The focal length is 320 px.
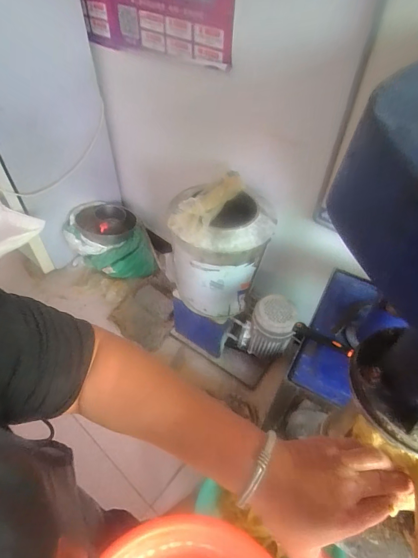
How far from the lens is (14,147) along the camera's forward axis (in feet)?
4.76

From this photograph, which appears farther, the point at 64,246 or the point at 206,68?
the point at 64,246

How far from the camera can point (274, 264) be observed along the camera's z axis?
1395 millimetres

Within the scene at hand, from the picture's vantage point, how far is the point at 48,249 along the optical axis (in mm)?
1886

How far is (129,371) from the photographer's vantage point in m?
0.33

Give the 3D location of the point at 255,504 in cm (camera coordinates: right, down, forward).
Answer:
(4.0, 19.3, 27.5)

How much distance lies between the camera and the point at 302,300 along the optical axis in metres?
1.36

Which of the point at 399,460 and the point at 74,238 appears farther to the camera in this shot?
the point at 74,238

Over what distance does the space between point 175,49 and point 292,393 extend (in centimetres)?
142.6

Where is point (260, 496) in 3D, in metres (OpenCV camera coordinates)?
(0.044, 0.187, 0.276)

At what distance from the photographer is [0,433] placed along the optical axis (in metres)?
0.20

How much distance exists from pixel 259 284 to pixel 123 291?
3.045 feet

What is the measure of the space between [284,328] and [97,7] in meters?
1.58

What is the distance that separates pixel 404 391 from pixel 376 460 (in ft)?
0.23

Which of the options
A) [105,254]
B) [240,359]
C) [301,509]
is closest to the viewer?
[301,509]

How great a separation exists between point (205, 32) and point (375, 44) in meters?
0.67

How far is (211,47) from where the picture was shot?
1.12 m

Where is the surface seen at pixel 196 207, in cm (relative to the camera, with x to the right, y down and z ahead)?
(-4.0, -22.8, 102.3)

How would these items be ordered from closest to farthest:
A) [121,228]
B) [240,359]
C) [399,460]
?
[399,460], [240,359], [121,228]

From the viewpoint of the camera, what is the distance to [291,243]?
1.31 m

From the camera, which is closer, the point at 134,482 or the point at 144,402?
the point at 144,402

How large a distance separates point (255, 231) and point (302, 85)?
45.3 centimetres

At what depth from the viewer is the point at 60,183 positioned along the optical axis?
1.71 metres
